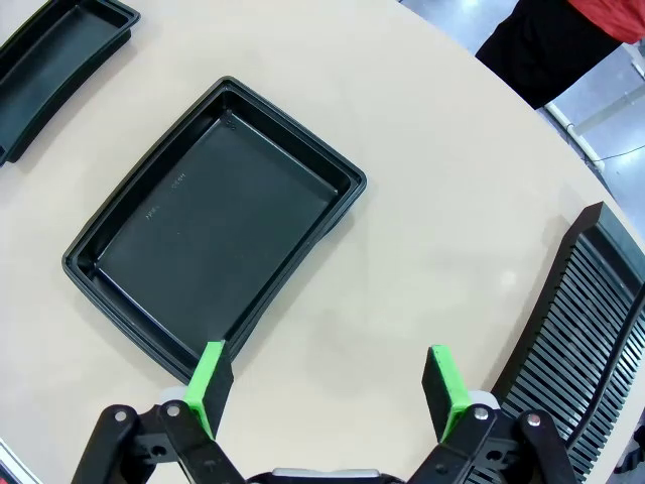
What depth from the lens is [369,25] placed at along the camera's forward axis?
0.311 meters

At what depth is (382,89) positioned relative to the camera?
0.300 metres

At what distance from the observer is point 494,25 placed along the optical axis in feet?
4.933

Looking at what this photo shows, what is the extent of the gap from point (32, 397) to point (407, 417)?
1.031ft

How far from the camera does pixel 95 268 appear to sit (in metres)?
0.234

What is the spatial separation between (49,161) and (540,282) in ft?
1.509

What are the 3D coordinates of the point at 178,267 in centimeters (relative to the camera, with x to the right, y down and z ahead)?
(-10.5, 1.2, 25.0)

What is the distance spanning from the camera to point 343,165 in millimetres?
253

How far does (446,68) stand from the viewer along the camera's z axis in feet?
1.038

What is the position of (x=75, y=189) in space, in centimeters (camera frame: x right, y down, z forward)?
(-20.4, -5.2, 24.6)

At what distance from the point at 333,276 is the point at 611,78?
8.784 feet

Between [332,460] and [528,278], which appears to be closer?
[332,460]

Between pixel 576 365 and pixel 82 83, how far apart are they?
53.2cm

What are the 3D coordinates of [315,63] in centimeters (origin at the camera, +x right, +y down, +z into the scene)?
(-0.5, -17.0, 29.4)

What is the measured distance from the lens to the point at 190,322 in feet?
0.805

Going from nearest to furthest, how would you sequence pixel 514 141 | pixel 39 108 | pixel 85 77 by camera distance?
pixel 39 108, pixel 85 77, pixel 514 141

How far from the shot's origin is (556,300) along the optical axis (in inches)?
10.69

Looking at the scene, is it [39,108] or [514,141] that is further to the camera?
[514,141]

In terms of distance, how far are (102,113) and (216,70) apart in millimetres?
109

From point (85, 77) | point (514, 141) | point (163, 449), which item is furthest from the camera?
point (514, 141)

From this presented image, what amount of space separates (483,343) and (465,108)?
0.219m

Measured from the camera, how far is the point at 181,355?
0.751 feet

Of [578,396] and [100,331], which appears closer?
[100,331]
